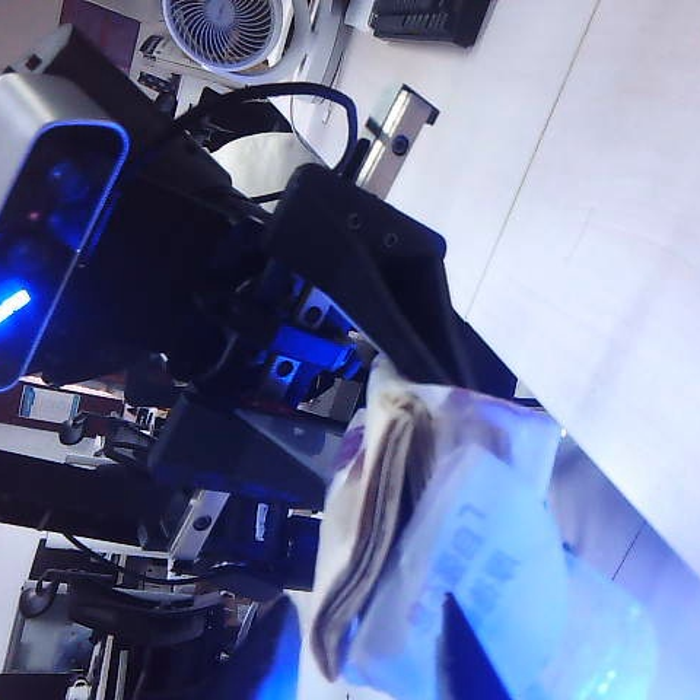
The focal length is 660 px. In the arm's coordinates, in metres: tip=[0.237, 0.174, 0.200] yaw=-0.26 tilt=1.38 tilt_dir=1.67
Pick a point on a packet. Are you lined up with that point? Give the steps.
Packet: pixel (500, 553)
Spot straight below the gripper: (433, 615)
Error right in the picture ≈ 0.003 m
Error up in the picture ≈ 0.010 m
Picture right, in the arm's axes = (cos(yaw), sin(yaw)) = (cos(-0.26), sin(-0.26)) = (0.966, -0.257)
Picture up, in the arm's axes = (-sin(yaw), cos(yaw)) = (0.257, 0.966)
Move = error right * picture right + error up * picture up = 0.003 * (0.966, -0.257) + 0.010 * (0.257, 0.966) = (0.005, 0.009) m
Target = tip + move = (0.237, 0.174) + (0.005, 0.009) = (0.242, 0.183) m
Distance to move = sqrt(0.005^2 + 0.009^2) = 0.010 m
Lined up (within 0.02 m)? 0.010 < 0.02, so yes
